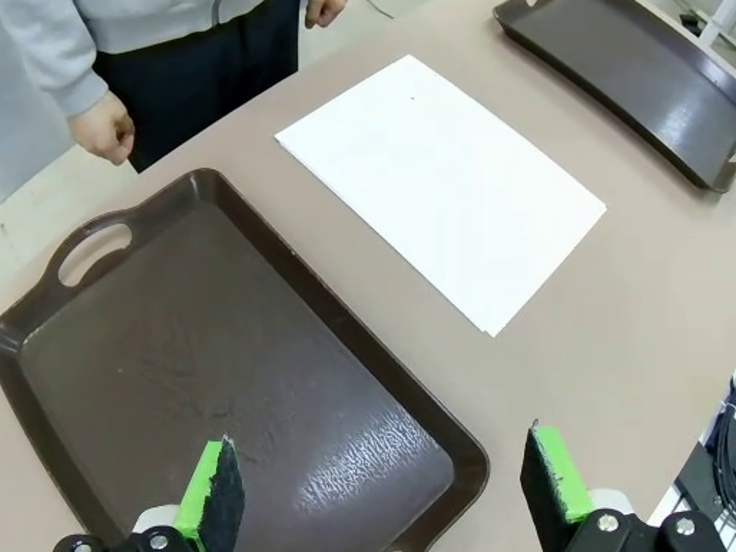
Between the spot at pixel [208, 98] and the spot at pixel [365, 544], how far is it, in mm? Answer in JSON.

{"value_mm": 613}

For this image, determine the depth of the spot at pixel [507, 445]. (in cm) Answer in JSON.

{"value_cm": 42}

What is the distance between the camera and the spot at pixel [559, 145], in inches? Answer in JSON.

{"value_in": 22}

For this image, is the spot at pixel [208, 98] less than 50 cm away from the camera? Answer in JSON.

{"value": false}

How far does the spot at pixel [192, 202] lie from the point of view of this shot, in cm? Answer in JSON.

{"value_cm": 48}

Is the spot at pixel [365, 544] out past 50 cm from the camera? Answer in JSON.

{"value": false}

